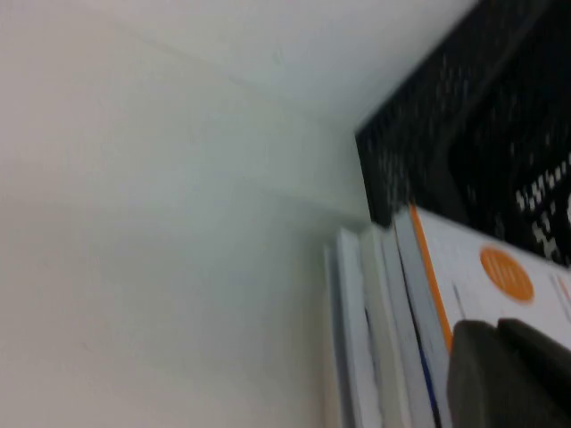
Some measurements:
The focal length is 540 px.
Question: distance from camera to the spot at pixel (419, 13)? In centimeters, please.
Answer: Looks like 54.9cm.

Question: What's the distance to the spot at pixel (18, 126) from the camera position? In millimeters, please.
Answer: The camera is 394mm from the spot at pixel (18, 126).

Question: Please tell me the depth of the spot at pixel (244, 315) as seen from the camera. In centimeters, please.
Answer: The spot at pixel (244, 315) sits about 38.6cm away.

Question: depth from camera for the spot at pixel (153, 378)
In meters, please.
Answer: That's 0.319m.

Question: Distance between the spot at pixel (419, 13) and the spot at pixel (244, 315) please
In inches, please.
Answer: It comes to 14.3in.

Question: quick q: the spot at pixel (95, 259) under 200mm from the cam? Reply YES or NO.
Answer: NO

